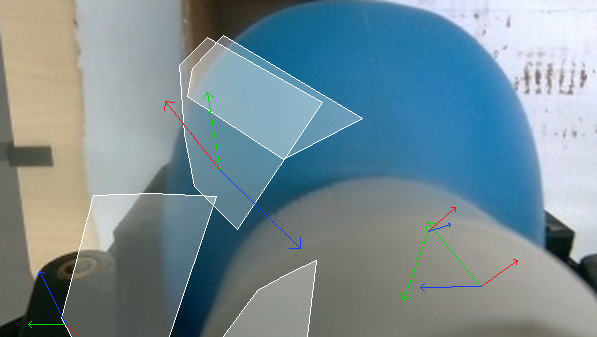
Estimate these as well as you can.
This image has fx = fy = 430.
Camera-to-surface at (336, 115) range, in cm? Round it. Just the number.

8

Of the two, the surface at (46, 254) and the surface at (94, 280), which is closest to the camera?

surface at (94, 280)

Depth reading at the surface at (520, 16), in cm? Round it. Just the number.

41

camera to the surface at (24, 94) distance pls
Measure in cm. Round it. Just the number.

41

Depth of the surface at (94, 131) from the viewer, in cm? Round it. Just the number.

42

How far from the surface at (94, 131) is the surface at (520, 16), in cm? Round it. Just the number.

42

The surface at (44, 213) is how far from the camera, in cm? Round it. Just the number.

44

